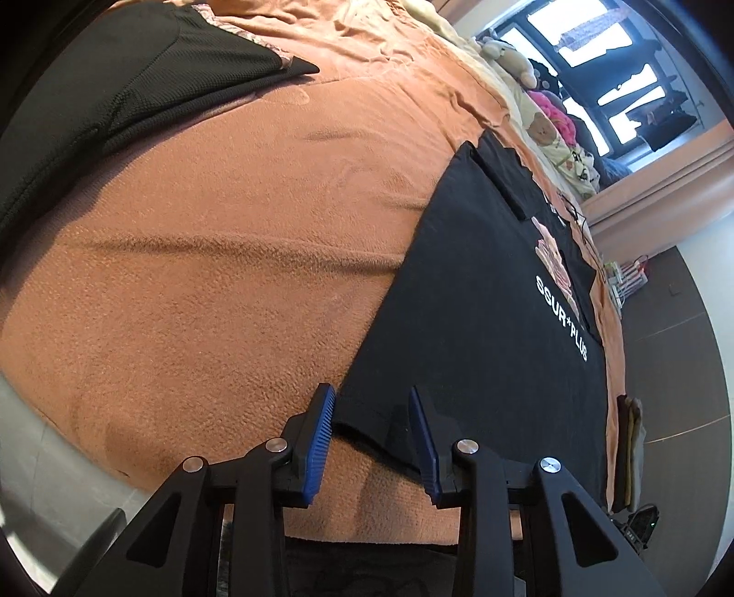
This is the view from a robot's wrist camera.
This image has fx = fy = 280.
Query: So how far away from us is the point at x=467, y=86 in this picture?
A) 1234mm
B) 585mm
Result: B
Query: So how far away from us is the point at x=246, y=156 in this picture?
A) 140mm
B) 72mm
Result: A
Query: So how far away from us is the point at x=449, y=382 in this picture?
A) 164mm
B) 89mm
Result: A
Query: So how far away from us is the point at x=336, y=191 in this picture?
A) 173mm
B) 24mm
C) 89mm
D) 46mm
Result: A
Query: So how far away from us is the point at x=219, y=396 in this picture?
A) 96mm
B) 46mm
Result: A
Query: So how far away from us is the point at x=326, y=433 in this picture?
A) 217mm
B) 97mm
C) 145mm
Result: B
